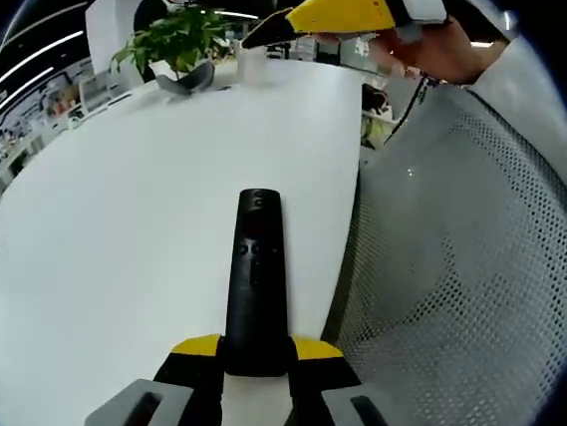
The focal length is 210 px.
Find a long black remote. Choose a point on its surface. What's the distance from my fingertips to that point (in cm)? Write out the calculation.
Where the fingertips would meet: pixel (255, 312), depth ≈ 12.4 cm
Long black remote: pixel (255, 343), depth ≈ 10.2 cm
Forward = object depth - fingertip depth = 10.2 - 12.4 = -2.2 cm
Right of the fingertips ≈ 0.1 cm
Down from the fingertips ≈ 1.0 cm
Total distance = √(forward² + right² + down²) = √((-2.2)² + 0.1² + 1.0²) = 2.4 cm
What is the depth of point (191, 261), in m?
0.16
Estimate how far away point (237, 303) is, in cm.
11.7
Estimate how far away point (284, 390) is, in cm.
10.1
